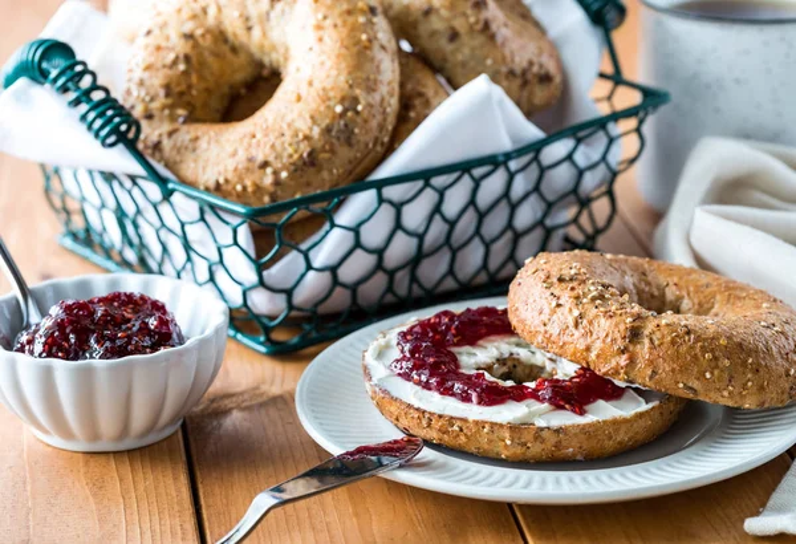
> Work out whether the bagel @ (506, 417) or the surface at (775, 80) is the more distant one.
The surface at (775, 80)
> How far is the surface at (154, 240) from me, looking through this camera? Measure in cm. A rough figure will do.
67 centimeters
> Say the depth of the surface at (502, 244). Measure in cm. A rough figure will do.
68 centimeters
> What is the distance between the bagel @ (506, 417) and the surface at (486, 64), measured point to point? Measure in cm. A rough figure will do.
20 centimeters
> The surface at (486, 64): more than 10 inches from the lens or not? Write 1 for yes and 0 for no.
1
